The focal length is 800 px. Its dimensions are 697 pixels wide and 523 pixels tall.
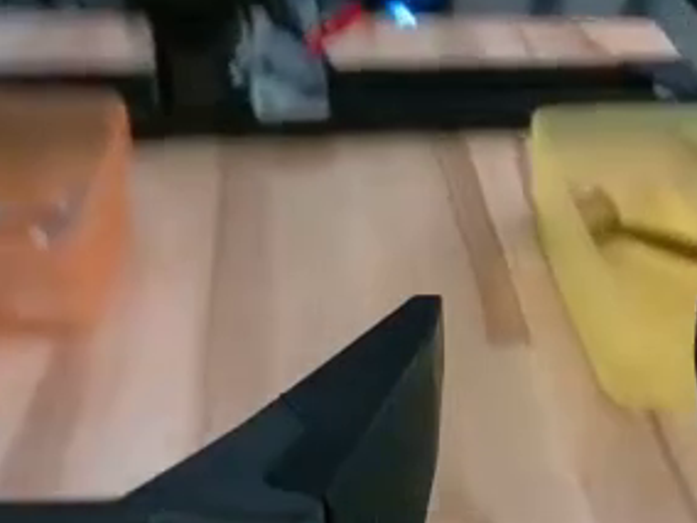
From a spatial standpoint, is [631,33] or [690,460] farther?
[631,33]

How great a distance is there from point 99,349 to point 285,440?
1.238 ft

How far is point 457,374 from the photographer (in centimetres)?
40.7

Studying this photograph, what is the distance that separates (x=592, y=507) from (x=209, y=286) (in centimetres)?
23.3

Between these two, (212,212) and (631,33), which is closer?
(212,212)

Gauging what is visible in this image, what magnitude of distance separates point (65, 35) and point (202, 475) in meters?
0.675

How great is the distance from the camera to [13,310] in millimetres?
422

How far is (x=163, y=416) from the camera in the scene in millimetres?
396

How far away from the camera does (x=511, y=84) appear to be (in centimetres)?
59.7

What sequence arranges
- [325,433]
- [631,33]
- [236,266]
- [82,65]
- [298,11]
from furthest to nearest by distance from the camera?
[631,33] > [82,65] > [298,11] > [236,266] > [325,433]

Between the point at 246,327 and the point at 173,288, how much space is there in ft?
0.169

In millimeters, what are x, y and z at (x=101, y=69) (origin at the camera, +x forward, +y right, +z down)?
(626, -178, -143)

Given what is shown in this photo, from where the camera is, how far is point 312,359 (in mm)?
419

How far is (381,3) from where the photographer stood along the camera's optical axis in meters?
2.009

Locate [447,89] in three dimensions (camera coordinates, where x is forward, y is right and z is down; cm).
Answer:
(59.1, 7.5, -12.9)

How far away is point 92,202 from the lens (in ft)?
1.357

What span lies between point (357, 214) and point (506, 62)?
0.208 m

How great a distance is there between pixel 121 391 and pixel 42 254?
7.3 cm

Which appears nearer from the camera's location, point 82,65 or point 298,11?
point 298,11

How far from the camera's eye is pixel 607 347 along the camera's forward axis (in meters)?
0.375

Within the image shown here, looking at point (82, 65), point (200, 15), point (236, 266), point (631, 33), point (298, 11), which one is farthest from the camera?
point (631, 33)

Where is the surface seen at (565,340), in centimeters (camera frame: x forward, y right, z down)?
(42.3, 11.7, 4.3)

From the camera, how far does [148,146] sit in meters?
0.563
